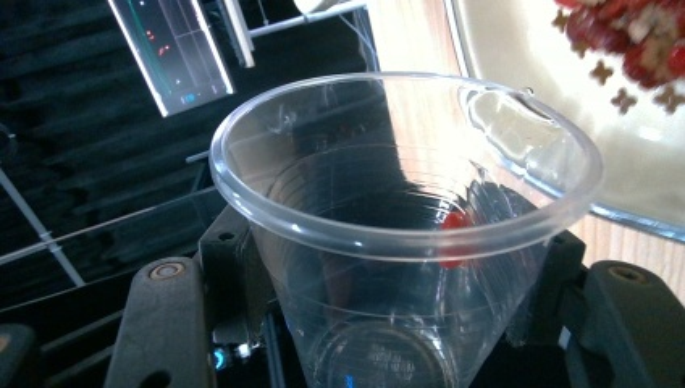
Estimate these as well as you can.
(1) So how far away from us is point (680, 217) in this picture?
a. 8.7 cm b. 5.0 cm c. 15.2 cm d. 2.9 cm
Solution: a
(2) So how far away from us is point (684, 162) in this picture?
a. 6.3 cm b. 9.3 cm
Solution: b
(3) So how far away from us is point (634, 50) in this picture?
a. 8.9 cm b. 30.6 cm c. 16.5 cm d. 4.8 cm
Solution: a
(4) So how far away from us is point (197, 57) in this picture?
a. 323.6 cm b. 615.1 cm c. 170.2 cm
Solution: c
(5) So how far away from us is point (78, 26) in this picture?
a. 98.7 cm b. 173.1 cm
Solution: b
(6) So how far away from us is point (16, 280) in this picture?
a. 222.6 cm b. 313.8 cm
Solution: a
